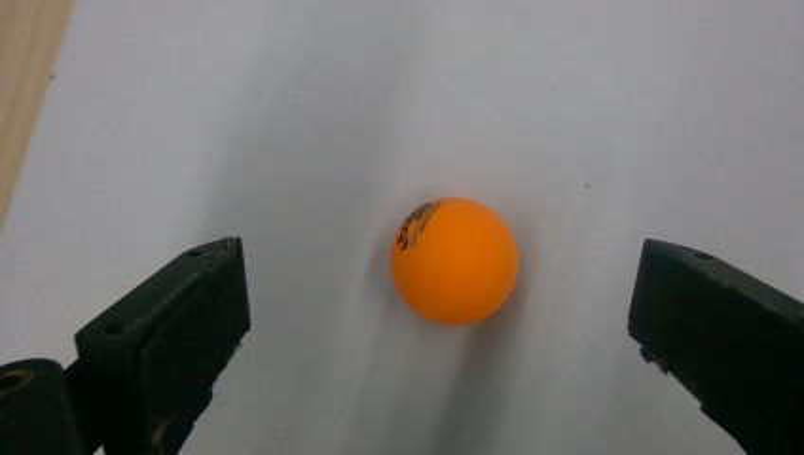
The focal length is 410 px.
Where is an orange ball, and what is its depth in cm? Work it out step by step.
Pixel: (454, 260)
Edge pixels: (391, 261), (518, 261)
Size in the image = 518 - 391 = 127 px
True size ~ 3.9 cm
Depth = focal length * true size / size in the image = 410 * 3.9 / 127 = 12.6 cm
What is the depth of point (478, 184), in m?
0.155
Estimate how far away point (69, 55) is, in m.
0.195
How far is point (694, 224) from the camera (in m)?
0.141
